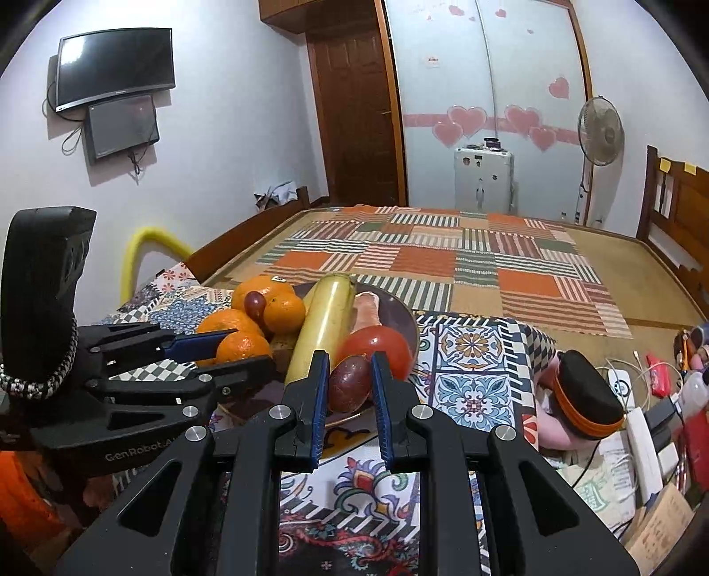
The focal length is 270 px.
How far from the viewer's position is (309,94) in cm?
226.6

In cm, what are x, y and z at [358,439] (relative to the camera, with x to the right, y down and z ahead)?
(0.8, 10.2, 17.3)

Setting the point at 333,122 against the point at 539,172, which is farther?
the point at 333,122

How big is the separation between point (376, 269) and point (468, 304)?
0.936ft

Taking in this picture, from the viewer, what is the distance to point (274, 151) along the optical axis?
2.035 metres

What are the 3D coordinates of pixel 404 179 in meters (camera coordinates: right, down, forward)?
(0.437, -0.862, 1.908)

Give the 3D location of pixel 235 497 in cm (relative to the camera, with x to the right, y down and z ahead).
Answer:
(-2.5, 4.5, 4.5)

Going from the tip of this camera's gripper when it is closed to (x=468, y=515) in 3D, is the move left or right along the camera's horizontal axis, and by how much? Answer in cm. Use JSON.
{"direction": "right", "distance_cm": 2.5}

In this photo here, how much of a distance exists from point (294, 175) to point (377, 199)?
870 millimetres

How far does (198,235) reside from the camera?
4.786ft

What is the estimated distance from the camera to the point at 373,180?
2.590 m

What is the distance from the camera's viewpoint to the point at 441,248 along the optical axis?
32.74 inches

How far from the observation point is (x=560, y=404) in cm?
27.0

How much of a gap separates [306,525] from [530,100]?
88.29 inches

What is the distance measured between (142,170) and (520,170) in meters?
2.353

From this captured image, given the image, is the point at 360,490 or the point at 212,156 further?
the point at 212,156

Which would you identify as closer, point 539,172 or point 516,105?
point 516,105

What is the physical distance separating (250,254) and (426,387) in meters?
0.939

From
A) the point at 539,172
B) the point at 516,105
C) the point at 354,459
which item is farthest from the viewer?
the point at 539,172

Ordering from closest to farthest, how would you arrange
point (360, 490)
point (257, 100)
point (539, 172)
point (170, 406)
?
point (170, 406), point (360, 490), point (539, 172), point (257, 100)

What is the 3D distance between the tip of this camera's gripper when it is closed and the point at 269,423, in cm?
6.2

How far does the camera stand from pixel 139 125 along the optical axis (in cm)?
84.8

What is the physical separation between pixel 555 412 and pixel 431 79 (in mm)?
2065

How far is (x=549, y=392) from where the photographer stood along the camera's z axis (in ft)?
1.097

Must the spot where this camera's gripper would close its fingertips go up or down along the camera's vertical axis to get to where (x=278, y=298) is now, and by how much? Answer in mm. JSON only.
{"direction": "up", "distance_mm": 33}

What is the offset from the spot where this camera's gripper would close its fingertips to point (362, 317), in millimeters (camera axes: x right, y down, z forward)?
(13, -16, 112)

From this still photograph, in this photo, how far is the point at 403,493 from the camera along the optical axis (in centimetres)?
13.4
